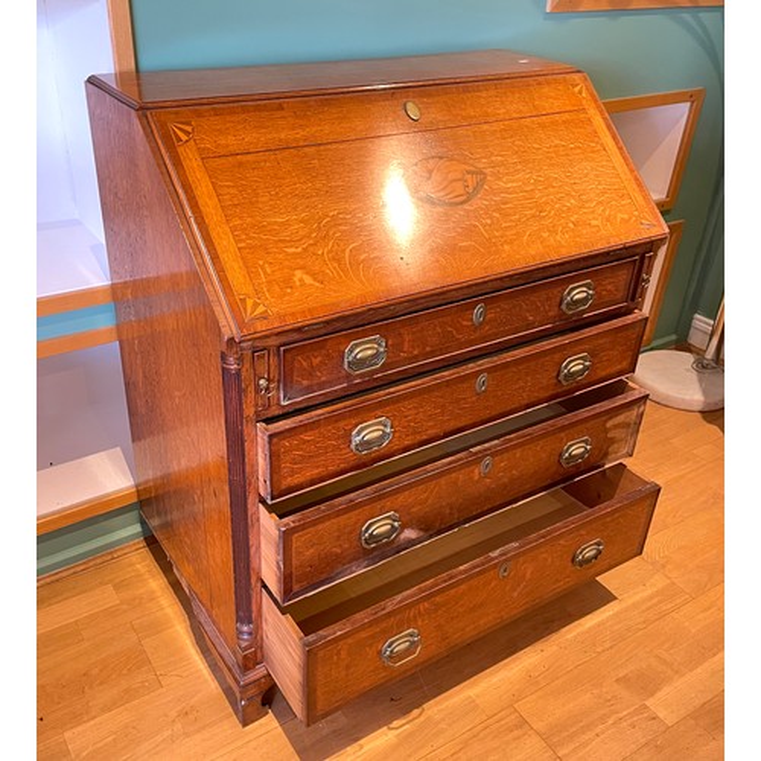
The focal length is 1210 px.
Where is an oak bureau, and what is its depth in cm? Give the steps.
Location: (375, 352)
Edge pixels: (366, 64), (384, 681)
Size in pixels = √((384 − 366)² + (681 − 64)²) = 617 px
Real size ≈ 112.7 cm
Depth = focal length × real size ÷ size in pixels = 1210 × 112.7 ÷ 617 = 221.0 cm
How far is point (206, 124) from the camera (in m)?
2.047
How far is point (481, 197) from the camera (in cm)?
222.8
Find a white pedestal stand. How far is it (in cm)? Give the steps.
Location: (685, 375)
Edge pixels: (644, 388), (719, 364)
Size in pixels = √((719 − 644)² + (388 − 364)²) = 79 px
Real size ≈ 22.6 cm
Depth = focal length × real size ÷ size in pixels = 1210 × 22.6 ÷ 79 = 346.2 cm
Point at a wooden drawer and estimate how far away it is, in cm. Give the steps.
Location: (451, 589)
Edge pixels: (274, 675), (658, 492)
Size in pixels = √((658 − 274)² + (675 − 492)²) = 425 px
Real size ≈ 82.3 cm
Depth = focal length × real size ÷ size in pixels = 1210 × 82.3 ÷ 425 = 234.3 cm
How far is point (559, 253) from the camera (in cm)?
224.2
